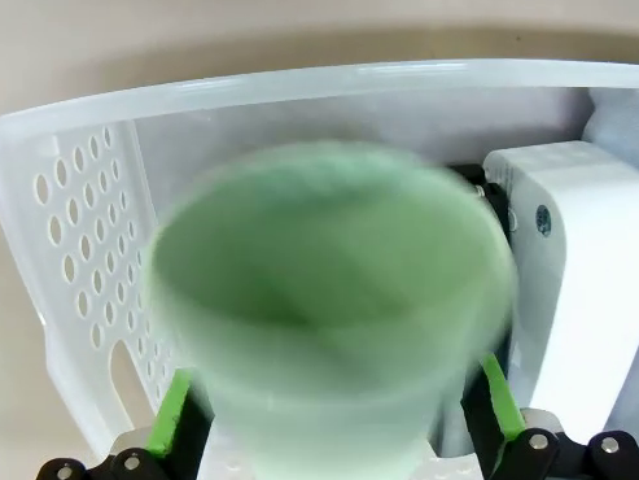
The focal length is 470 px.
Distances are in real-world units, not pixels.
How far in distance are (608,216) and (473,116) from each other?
0.071 metres

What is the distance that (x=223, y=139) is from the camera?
0.168 metres

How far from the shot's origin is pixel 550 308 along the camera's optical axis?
13.6cm

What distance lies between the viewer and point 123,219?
155 millimetres

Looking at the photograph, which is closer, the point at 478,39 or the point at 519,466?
the point at 519,466

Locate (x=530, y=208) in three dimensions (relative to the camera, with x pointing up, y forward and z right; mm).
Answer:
(10, 142, 69)

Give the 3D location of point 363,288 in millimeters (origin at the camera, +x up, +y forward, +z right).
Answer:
(-14, 131, 12)

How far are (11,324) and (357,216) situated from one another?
184 millimetres

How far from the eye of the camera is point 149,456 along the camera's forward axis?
94 millimetres

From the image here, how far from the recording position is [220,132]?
0.167 m

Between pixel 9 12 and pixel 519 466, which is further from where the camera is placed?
pixel 9 12

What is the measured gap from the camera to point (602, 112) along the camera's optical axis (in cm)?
15.6

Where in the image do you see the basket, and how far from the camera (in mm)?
(311, 87), 92 mm

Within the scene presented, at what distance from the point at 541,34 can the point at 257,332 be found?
0.156 m

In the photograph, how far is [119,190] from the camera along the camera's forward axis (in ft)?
0.503

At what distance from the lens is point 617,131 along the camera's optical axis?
0.492 ft

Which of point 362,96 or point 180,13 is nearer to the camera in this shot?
point 180,13

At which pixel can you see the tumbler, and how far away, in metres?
(329, 315), 0.133 metres
